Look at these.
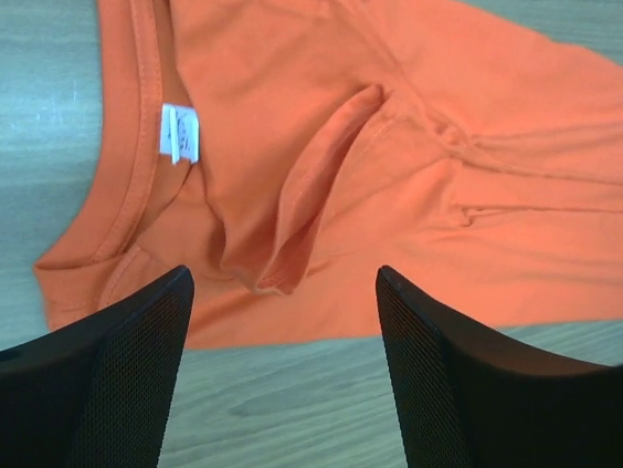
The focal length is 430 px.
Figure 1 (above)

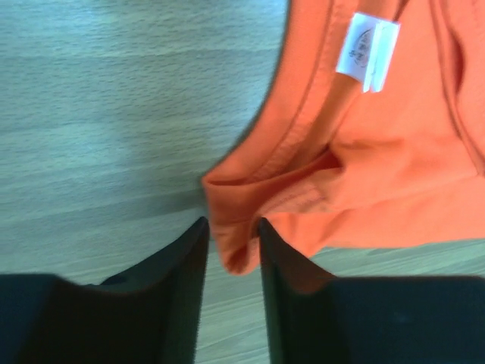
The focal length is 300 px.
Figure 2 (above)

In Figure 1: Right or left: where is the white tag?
Left
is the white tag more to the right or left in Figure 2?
Right
